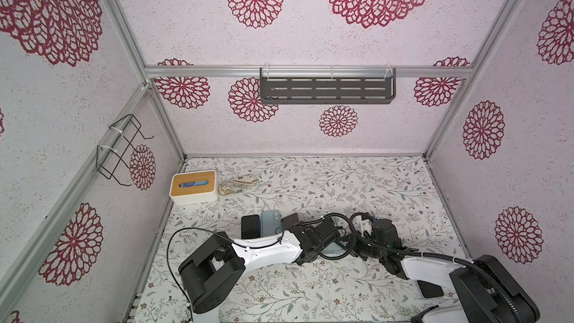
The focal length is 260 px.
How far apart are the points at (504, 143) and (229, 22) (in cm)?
97.2
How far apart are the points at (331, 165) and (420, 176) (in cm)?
39.7
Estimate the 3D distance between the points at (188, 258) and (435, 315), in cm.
57.4
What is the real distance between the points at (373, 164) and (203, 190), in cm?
76.2
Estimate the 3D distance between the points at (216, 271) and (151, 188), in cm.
71.3
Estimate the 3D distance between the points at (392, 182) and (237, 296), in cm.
78.0
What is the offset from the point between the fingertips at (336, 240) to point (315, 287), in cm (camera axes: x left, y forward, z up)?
7.6, -4.2, -14.5
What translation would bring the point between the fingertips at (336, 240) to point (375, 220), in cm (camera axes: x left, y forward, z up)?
-9.4, -13.6, 9.2
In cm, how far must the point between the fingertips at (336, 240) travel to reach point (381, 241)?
19.6
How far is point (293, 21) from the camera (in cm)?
82.4
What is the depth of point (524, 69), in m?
0.766
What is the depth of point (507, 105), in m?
0.826
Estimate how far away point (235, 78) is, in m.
0.982
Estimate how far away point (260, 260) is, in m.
0.529
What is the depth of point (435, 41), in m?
0.881
